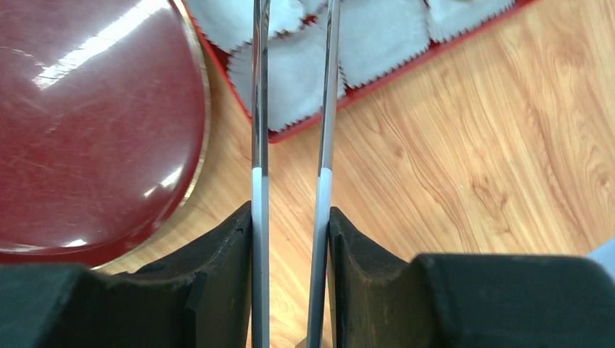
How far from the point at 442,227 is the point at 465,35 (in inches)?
7.60

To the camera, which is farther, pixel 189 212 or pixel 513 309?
pixel 189 212

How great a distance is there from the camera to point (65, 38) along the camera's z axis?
0.233 metres

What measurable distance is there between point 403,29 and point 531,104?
0.539ft

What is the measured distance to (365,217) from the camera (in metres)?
0.320

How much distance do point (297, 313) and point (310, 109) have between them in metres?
0.224

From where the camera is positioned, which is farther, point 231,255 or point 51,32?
point 51,32

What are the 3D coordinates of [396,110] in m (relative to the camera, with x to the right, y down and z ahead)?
(0.086, -0.058, 0.292)

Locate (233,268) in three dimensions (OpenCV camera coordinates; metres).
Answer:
(-0.022, 0.030, 0.098)

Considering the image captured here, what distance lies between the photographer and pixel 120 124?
10.08 inches

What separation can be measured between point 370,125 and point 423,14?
0.329ft

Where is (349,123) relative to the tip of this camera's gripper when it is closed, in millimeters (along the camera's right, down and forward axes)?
(47, -63, 139)

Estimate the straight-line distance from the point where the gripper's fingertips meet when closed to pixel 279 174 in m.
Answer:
0.146

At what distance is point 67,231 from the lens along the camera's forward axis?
0.276 metres

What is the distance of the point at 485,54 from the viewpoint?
28.7 centimetres

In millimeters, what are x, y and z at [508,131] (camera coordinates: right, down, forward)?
(208, -41, 315)

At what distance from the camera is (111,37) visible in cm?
23.7

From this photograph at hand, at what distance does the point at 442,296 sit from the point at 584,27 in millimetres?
391

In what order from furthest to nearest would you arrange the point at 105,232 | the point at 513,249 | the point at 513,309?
1. the point at 513,249
2. the point at 105,232
3. the point at 513,309

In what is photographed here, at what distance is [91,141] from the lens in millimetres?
256

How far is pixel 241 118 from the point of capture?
0.273 m

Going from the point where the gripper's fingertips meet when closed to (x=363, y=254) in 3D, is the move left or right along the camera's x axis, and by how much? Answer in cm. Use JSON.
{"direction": "right", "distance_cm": 2.2}

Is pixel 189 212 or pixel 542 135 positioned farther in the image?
pixel 542 135

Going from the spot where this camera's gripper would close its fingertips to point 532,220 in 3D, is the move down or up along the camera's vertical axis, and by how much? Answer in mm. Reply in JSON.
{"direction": "down", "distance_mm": 38}

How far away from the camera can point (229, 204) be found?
0.295 meters

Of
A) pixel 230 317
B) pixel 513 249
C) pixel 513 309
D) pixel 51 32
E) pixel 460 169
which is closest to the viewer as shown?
pixel 513 309

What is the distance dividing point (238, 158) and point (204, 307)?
0.725 ft
